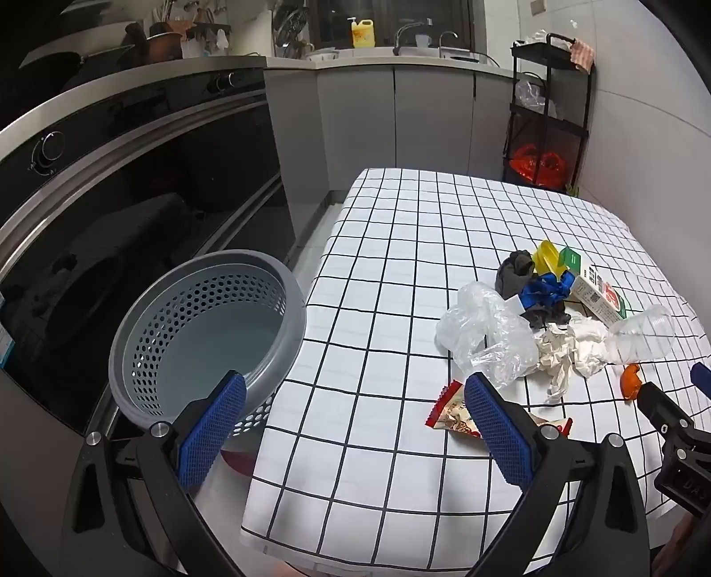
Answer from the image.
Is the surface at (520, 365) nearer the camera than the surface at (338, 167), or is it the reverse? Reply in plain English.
the surface at (520, 365)

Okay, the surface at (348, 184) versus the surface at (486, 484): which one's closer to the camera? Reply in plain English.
The surface at (486, 484) is closest.

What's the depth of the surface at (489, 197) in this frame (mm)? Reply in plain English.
481 mm, roughly.

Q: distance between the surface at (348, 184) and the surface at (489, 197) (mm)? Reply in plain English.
The distance is about 988 mm.

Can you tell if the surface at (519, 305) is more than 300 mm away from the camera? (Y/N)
N

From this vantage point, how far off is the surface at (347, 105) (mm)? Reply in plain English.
Approximately 1036 mm.

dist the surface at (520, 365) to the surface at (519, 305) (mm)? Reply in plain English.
Roughly 98 mm in a straight line.

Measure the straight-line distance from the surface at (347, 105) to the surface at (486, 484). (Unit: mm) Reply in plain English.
My estimate is 1362 mm.

